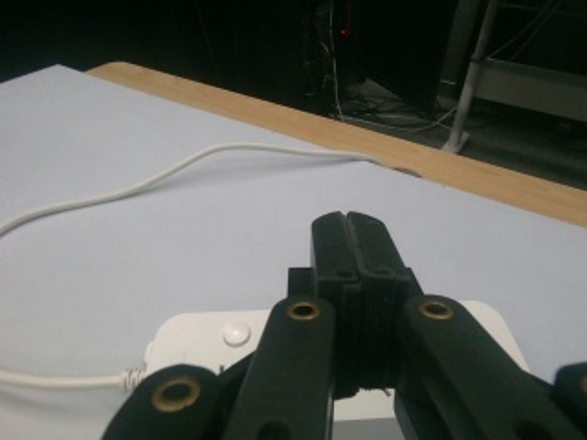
### How far away does the surface at (41, 385) sit from the point where this was shot?
A: 3.9 inches
B: 1.8 inches
C: 8.5 inches
D: 0.8 inches
C

### What distance separates the surface at (44, 22) from the camera?
A: 24.6 inches
B: 52.5 inches
C: 35.9 inches
D: 76.7 inches
C

### quick q: the surface at (226, 343) farther from cam than the surface at (66, 176)?
A: Yes
B: No
B

### What's the camera depth reading for the surface at (166, 160)?
A: 32.4 inches
B: 16.4 inches
B

### Along the viewing direction, how far away is the surface at (419, 318)?
A: 2.7 inches
B: 5.9 inches
A

### Report the point-to-point distance between the surface at (428, 376) and the surface at (41, 385).
A: 4.2 inches
B: 9.0 inches
C: 19.4 inches
B

### How far is the surface at (428, 376) from where the picture was taken?
A: 11.0 inches
B: 5.1 inches
C: 2.4 inches
D: 23.7 inches
C

